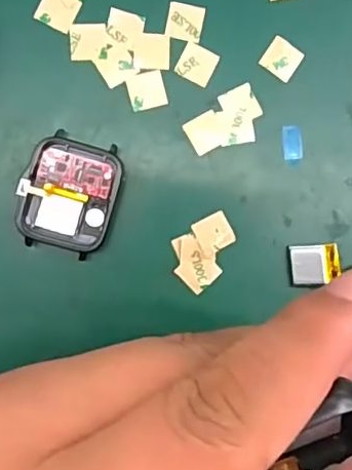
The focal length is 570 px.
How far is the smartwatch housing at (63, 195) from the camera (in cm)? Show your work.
Opposite edges: (62, 131), (29, 246)
True size ≈ 5.0 cm
Size in pixels = sqrt((62 - 29)^2 + (246 - 131)^2) = 120 px
Depth = focal length * true size / size in pixels = 570 * 5.0 / 120 = 23.8 cm
